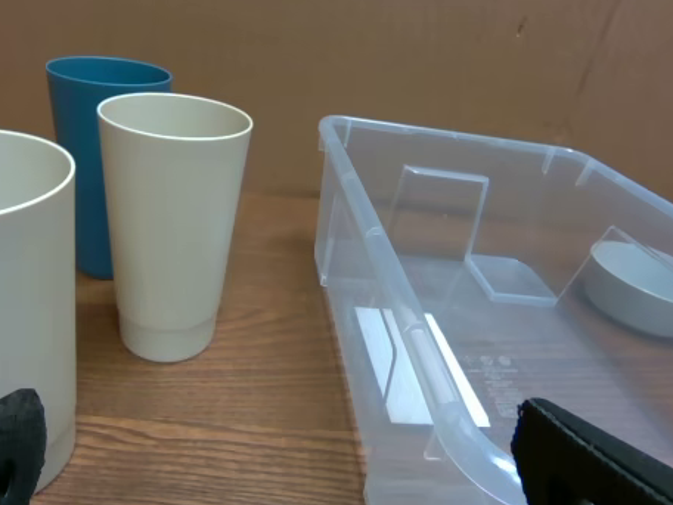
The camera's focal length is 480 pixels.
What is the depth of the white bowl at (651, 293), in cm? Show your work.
True size ≈ 6.7 cm
Opposite edges: (639, 330), (669, 256)
Size in the image = √((669 − 639)² + (330 − 256)²) = 80 px
Distance from the camera = focal length × true size / size in the image = 480 × 6.7 / 80 = 40.2 cm
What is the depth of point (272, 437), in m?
0.294
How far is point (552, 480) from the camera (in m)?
0.083
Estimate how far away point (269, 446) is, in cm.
28.8
